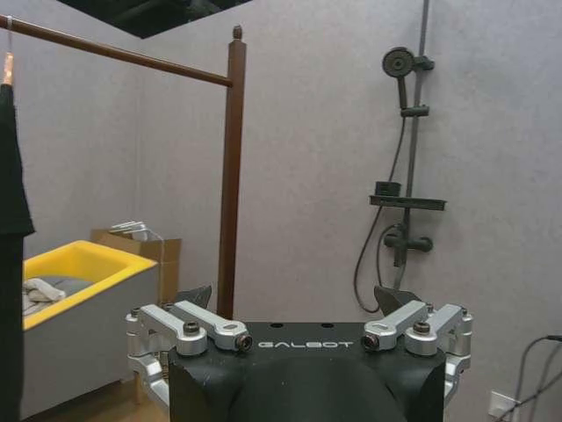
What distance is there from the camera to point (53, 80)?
207.5 cm

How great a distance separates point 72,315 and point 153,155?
52.63 inches

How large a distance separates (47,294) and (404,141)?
175.2 centimetres

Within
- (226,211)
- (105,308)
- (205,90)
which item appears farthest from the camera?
(205,90)

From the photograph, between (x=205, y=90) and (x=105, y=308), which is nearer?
(x=105, y=308)

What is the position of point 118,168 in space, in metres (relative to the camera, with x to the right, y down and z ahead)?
(-1.136, -0.317, 2.437)

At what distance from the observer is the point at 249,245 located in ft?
6.323

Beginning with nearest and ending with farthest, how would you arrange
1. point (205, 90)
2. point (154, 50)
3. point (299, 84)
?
point (299, 84)
point (205, 90)
point (154, 50)

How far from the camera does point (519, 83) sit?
1.205m

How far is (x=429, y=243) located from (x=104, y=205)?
81.87 inches

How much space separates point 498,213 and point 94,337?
1.700 metres

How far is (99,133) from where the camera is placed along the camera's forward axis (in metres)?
2.316

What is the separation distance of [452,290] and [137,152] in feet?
7.317

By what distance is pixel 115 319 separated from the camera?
1.539 meters

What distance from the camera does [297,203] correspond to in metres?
1.745

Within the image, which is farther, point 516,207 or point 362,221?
point 362,221

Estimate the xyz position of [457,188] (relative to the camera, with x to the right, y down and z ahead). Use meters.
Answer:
(0.696, -0.094, 1.322)

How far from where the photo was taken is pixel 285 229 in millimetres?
1789

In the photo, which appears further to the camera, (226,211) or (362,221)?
(362,221)

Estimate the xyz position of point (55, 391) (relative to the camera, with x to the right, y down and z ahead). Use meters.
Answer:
(-0.897, 0.723, 1.375)

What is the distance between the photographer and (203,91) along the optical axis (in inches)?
84.28

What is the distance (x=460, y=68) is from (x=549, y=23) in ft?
0.908

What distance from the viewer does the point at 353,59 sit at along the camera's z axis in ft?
5.147
